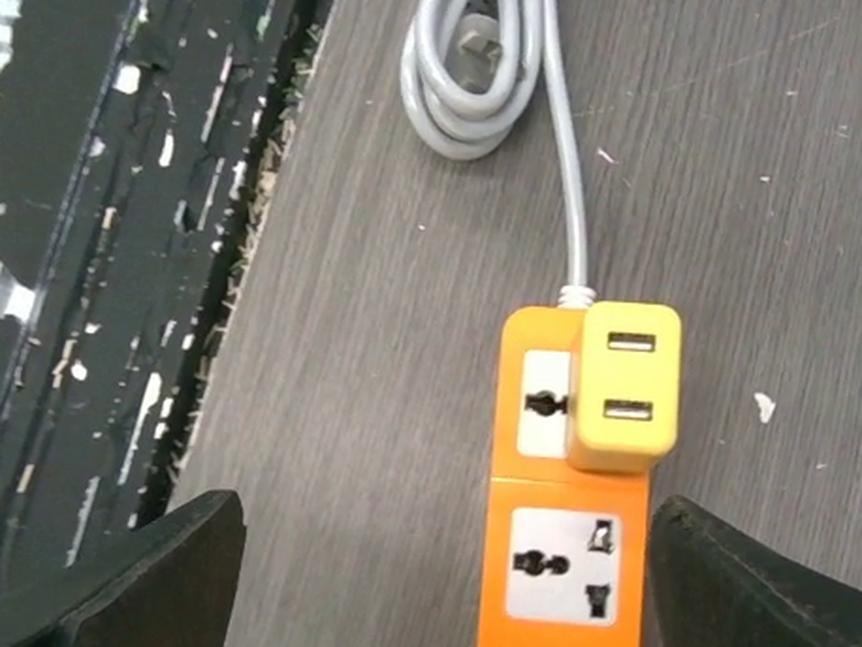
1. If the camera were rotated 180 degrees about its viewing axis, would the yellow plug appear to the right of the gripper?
no
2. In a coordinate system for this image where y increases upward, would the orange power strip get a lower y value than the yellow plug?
yes
